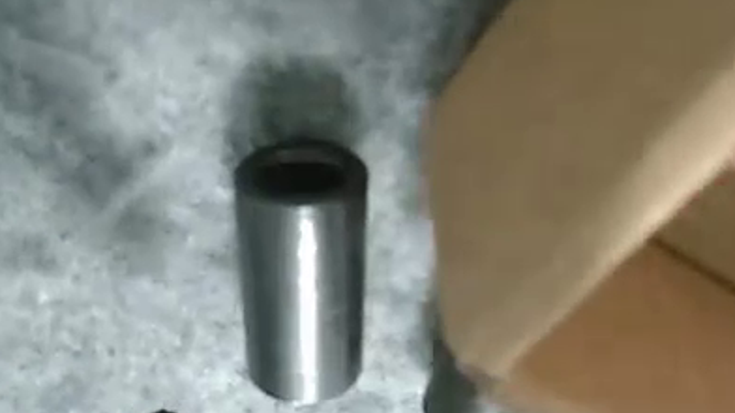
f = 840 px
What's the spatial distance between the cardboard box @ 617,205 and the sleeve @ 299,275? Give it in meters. That's roughly 0.05 meters.
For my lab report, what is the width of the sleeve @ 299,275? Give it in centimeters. The sleeve @ 299,275: about 2 centimeters.
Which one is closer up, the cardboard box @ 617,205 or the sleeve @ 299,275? Should be the cardboard box.
